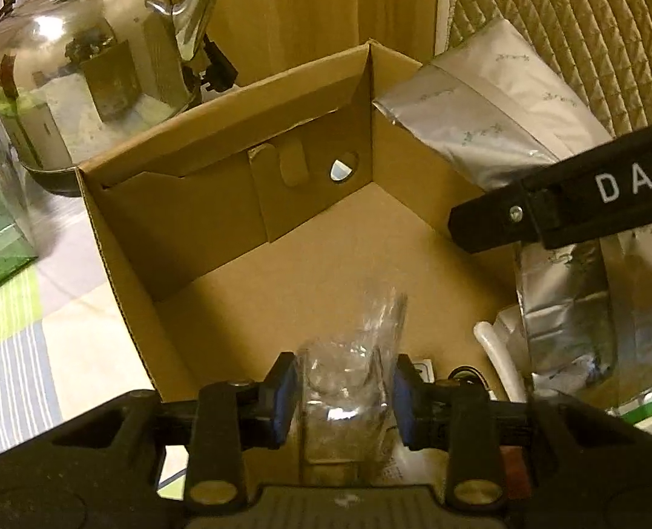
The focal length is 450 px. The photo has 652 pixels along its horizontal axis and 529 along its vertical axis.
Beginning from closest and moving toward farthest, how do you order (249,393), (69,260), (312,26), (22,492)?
(22,492)
(249,393)
(69,260)
(312,26)

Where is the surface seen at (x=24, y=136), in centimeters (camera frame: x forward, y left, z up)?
(35.8, 29.6, 12.2)

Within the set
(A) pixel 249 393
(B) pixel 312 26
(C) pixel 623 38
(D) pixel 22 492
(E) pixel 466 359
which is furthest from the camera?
(B) pixel 312 26

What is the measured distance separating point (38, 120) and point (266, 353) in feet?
1.007

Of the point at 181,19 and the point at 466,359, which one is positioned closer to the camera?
the point at 466,359

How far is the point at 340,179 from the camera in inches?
13.65

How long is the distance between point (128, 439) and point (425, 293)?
0.829 feet

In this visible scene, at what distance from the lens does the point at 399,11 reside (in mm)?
701

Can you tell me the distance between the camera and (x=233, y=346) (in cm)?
28.8

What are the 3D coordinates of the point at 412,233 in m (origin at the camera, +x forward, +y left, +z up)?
(0.337, -0.065, 0.024)

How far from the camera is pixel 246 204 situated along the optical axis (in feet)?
1.002

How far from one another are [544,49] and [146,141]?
572 millimetres

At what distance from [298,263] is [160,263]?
0.098 metres

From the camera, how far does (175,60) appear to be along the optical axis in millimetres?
388

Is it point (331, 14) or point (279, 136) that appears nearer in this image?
point (279, 136)

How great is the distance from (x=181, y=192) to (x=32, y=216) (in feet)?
0.802

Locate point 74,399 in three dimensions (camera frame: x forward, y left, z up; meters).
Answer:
(0.267, 0.173, -0.092)

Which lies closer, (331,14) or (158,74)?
(158,74)

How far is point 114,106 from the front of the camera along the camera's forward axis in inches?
14.59

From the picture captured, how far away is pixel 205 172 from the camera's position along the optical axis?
26.8 cm

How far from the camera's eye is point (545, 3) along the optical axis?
0.509m

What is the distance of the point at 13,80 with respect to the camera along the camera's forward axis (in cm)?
32.1

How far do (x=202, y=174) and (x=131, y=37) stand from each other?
19.5 cm
